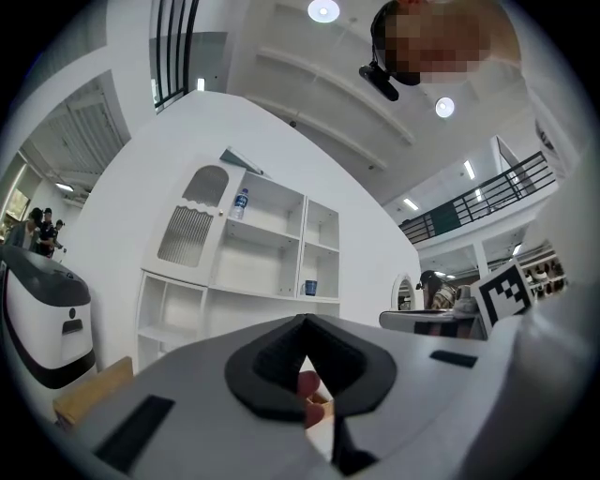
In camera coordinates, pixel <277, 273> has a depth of 89.2 cm.
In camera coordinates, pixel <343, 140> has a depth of 392.8 cm.
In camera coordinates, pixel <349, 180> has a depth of 165.9 cm.
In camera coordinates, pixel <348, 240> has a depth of 126.8 cm.
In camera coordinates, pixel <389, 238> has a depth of 164.4 cm.
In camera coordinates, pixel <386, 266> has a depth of 144.1 cm.
